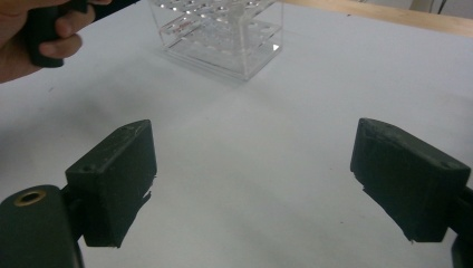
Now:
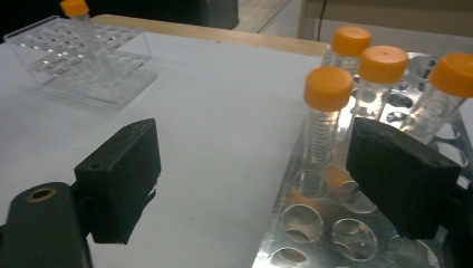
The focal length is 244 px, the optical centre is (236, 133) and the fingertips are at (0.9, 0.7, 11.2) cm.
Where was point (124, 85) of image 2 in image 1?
[250, 56]
